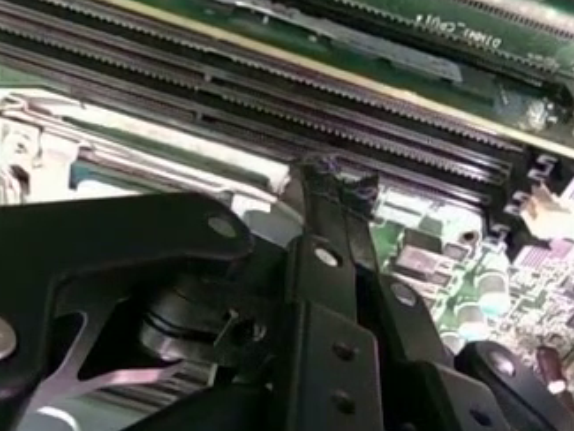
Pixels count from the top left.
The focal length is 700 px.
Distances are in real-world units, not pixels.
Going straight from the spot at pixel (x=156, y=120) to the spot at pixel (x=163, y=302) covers 7.5 cm.
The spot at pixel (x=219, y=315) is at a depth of 10.5 cm.
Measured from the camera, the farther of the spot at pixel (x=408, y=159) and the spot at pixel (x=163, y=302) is the spot at pixel (x=408, y=159).
